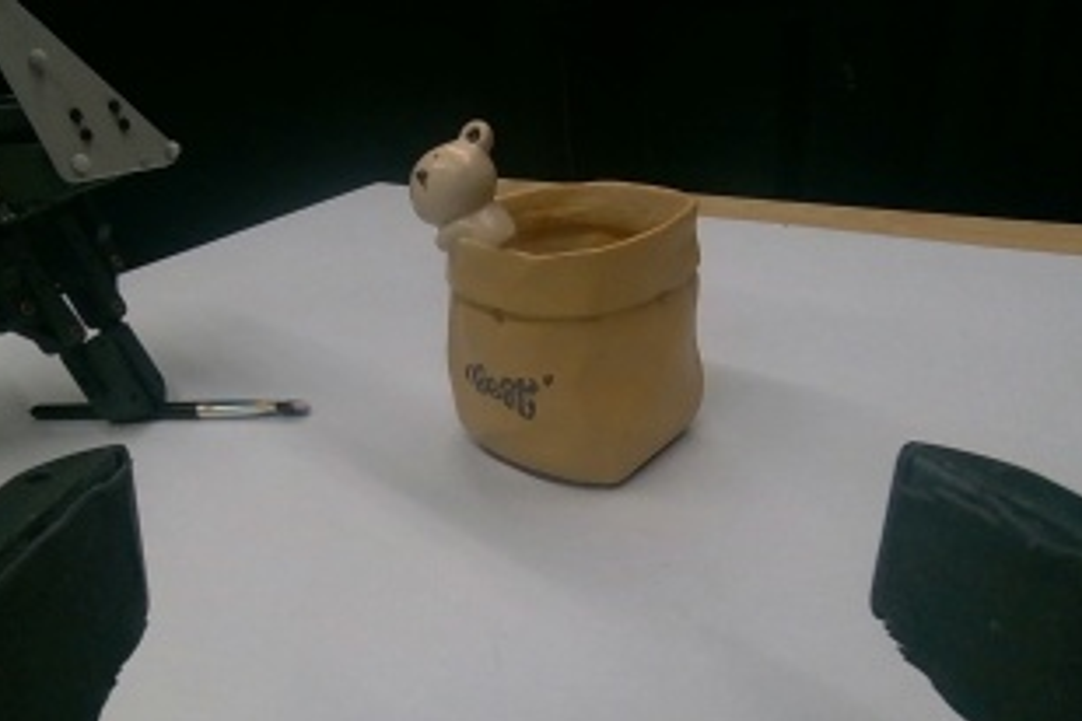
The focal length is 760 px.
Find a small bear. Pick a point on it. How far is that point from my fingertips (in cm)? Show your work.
Where the fingertips would meet: at (496, 478), depth ≈ 11.2 cm
Small bear: at (456, 180), depth ≈ 22.2 cm
Ahead = object depth − fingertip depth = 22.2 − 11.2 = 11.0 cm
Right of the fingertips ≈ -0.2 cm
Down from the fingertips ≈ -7.9 cm
Total distance = √(ahead² + right² + down²) = √(11.0² + (-0.2)² + (-7.9)²) = 13.5 cm
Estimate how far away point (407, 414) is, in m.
0.303
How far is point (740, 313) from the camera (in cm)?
32.8
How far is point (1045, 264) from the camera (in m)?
0.318
